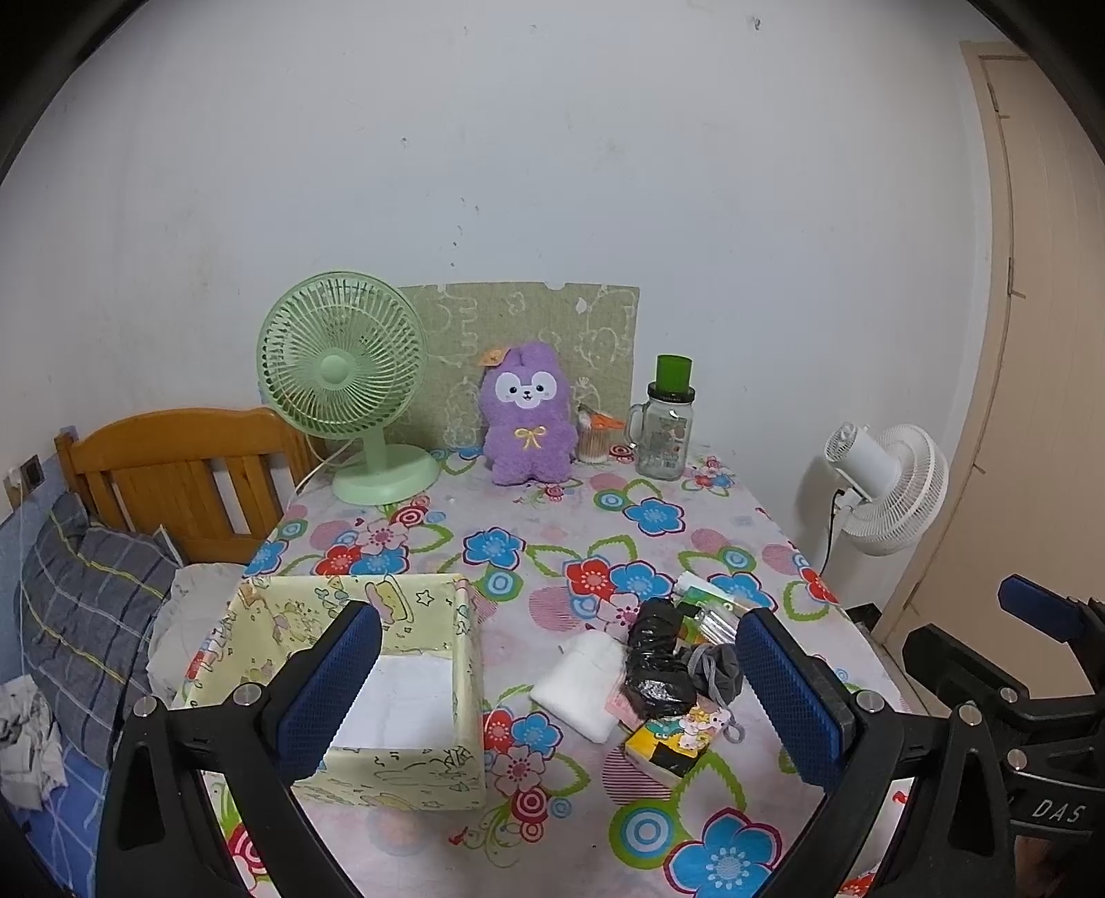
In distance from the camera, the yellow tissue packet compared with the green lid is closer.
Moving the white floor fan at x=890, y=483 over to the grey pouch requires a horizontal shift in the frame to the left.
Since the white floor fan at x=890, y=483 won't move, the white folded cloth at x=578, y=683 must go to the right in the image to meet it.
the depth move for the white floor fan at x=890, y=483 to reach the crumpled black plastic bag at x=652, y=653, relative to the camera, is closer
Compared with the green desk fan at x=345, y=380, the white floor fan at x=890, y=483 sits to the right in the photo.
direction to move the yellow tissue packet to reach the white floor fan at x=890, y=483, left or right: right
